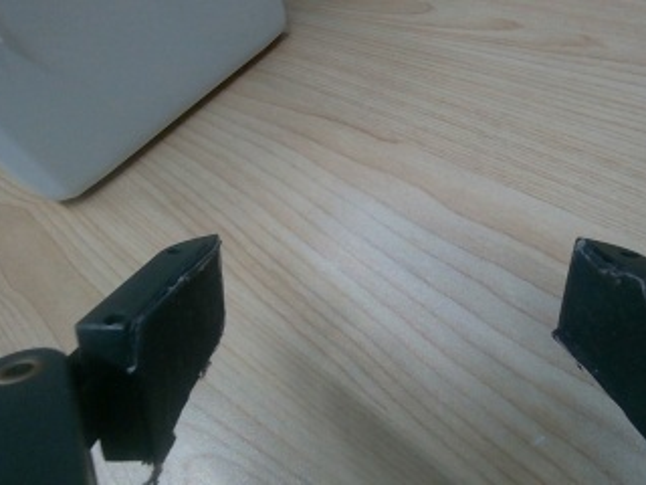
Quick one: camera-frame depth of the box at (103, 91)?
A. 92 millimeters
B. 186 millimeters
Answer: B
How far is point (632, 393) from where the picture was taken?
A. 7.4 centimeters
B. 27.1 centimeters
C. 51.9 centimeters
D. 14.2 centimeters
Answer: A
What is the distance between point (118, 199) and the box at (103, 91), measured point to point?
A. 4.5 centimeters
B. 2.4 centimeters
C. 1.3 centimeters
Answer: A
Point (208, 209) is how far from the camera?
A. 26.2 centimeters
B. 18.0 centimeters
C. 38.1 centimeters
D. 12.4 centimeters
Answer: B
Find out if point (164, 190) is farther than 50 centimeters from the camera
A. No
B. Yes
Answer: A
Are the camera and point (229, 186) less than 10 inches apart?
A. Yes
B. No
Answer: A
